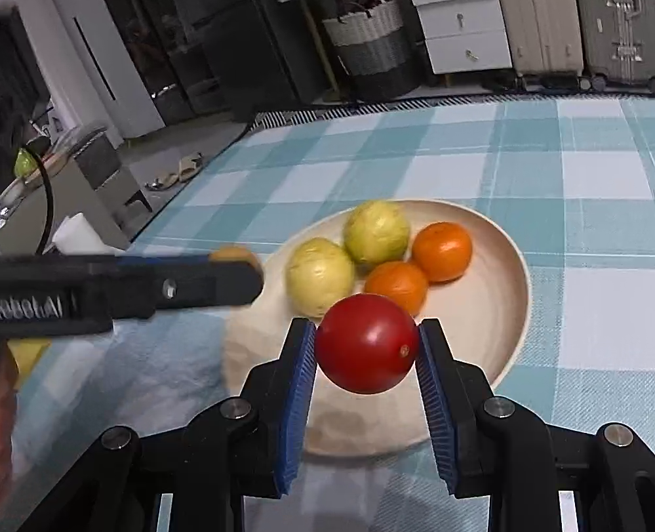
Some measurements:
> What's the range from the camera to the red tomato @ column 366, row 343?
roughly 11.5 centimeters
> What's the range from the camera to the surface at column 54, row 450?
roughly 27.1 centimeters
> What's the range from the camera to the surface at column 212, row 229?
roughly 43.2 centimeters
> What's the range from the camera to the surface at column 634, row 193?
roughly 24.2 centimeters
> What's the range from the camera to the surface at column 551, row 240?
roughly 24.8 centimeters
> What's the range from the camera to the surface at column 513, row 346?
roughly 18.4 centimeters
